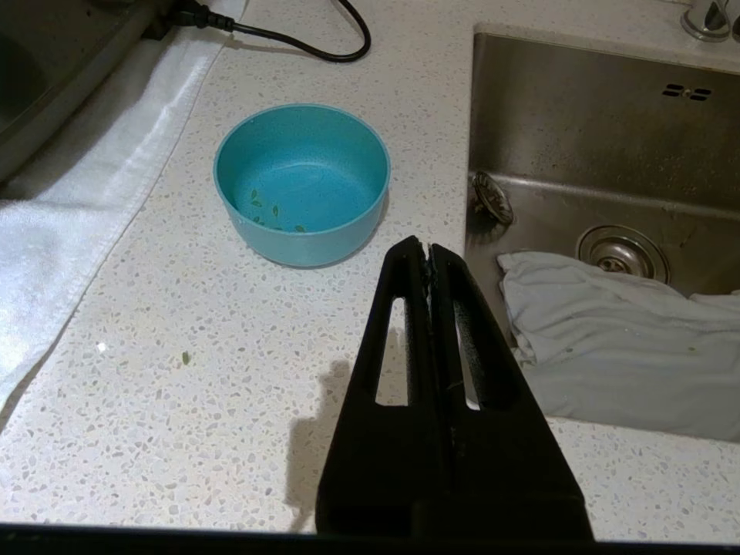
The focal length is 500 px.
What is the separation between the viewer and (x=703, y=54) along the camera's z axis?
50.6 cm

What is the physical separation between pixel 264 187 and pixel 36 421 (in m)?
0.196

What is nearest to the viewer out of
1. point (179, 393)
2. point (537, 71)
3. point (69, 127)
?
point (179, 393)

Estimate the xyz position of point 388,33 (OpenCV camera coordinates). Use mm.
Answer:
(18, -230, 472)

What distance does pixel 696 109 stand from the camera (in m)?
0.554

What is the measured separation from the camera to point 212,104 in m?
0.411

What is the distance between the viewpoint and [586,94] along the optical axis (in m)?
0.553

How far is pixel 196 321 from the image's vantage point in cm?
31.4

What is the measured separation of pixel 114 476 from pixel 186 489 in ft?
0.126

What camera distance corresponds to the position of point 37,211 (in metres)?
0.339

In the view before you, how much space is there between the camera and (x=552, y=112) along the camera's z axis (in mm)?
579

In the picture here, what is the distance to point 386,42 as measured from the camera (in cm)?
46.4

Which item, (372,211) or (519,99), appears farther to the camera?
(519,99)

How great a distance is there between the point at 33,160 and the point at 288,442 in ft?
0.922

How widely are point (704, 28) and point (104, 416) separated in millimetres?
637

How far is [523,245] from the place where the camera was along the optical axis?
634 millimetres

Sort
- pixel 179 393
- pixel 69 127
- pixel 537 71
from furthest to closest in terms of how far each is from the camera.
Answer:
pixel 537 71
pixel 69 127
pixel 179 393

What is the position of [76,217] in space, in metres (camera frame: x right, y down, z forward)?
(-0.200, -0.041, 0.343)

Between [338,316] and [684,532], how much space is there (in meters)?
0.235

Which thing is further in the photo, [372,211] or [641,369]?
[641,369]

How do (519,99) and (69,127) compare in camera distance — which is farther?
(519,99)

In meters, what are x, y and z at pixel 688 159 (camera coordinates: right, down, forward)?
(0.395, -0.147, 0.610)

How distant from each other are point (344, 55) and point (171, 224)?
21.8cm
